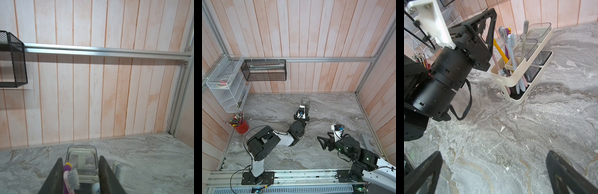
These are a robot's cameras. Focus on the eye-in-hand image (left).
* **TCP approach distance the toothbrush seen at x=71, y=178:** 0.011 m.
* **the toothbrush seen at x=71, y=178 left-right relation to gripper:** Left.
